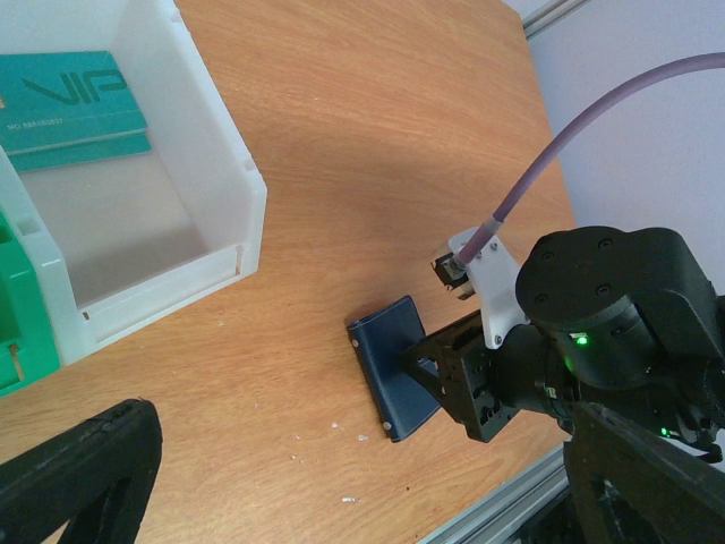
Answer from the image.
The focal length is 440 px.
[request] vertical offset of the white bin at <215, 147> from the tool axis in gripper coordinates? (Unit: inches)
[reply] up by 0.9
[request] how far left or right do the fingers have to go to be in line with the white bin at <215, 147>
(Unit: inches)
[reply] left by 3.4
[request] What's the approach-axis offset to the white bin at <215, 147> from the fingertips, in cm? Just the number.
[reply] 18.8
